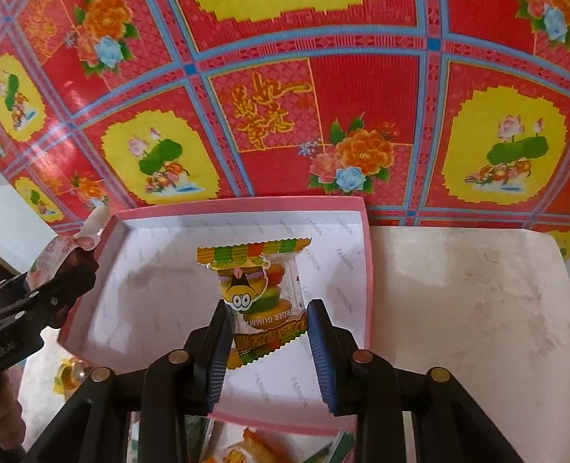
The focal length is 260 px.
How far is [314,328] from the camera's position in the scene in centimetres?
10.0

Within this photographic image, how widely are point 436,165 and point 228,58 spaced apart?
162 millimetres

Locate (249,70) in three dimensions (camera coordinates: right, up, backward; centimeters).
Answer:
(-2.1, 10.0, -14.0)

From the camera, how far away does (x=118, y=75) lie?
14.1 centimetres

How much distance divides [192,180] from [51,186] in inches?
9.29

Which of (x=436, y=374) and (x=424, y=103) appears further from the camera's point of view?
(x=424, y=103)

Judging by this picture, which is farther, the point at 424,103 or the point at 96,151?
the point at 96,151

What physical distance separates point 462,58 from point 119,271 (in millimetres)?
359

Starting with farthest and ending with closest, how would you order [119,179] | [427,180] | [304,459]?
1. [119,179]
2. [427,180]
3. [304,459]

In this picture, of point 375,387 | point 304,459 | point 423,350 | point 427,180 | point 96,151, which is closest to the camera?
point 375,387

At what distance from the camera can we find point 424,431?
0.05 meters

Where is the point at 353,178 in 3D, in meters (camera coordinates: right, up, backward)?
(0.054, 0.041, -0.200)

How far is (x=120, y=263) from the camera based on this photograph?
261 millimetres

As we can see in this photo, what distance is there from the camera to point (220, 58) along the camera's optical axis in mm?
134

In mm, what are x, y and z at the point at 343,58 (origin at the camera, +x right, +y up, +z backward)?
(35, 100, -125)

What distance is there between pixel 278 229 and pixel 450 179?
0.16 meters

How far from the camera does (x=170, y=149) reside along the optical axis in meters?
0.20

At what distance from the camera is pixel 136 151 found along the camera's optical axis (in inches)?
8.01

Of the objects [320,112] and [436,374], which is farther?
[320,112]

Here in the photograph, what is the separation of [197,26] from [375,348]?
0.789 ft

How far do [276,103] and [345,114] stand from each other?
0.05 meters

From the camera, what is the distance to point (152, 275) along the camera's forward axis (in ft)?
0.79

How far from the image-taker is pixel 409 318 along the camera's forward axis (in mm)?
172
